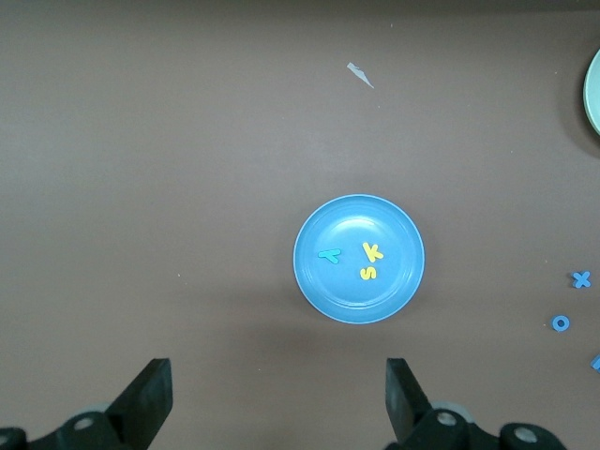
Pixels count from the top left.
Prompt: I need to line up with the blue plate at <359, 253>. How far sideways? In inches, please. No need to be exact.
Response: Roughly 4in right for the blue plate at <359, 253>.

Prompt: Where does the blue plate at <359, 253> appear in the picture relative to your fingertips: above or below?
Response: The blue plate at <359, 253> appears above the fingertips in the picture.

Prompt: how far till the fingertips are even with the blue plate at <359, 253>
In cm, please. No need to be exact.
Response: About 40cm.

